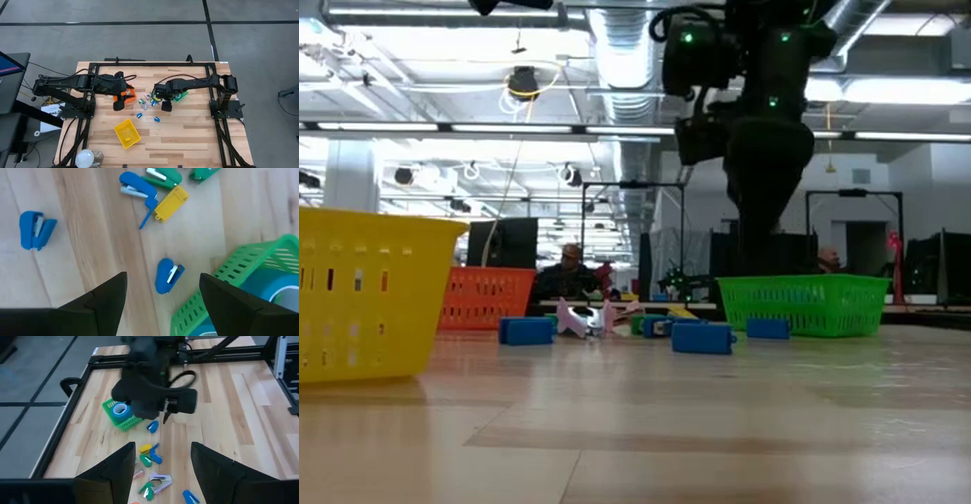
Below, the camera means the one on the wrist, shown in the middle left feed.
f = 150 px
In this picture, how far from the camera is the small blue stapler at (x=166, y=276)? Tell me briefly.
0.166 m from the camera.
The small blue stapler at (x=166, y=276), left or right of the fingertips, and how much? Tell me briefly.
Looks like 0.008 m right.
